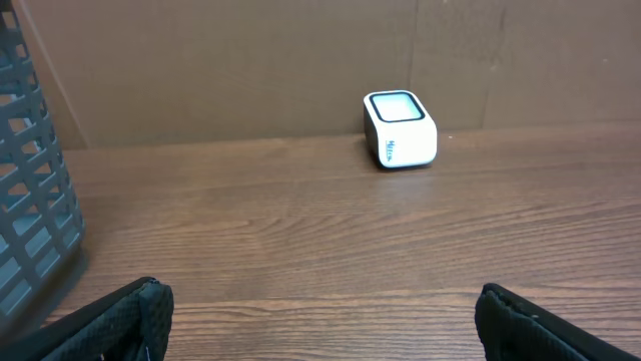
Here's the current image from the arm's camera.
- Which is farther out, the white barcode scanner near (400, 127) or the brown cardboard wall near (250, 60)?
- The brown cardboard wall.
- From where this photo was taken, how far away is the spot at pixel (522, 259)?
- 32.5cm.
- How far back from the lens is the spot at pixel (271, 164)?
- 52.8cm.
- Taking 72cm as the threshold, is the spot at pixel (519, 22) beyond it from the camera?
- Nope.
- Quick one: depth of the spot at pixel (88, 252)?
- 36.6cm.
